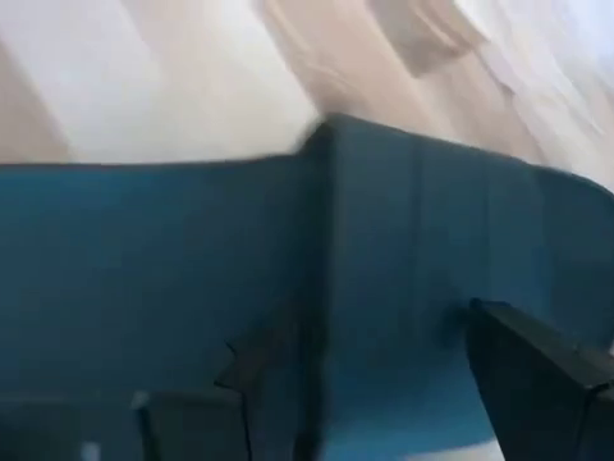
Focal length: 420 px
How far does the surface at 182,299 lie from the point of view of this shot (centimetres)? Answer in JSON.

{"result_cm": 14.2}

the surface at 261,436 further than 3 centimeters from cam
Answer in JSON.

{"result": true}

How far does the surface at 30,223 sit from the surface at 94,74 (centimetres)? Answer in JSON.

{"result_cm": 6.2}

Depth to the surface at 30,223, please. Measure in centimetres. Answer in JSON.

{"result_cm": 14.5}

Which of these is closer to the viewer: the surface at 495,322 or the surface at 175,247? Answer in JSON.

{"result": "surface at 495,322"}

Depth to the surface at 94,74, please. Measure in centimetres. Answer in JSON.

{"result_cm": 16.6}

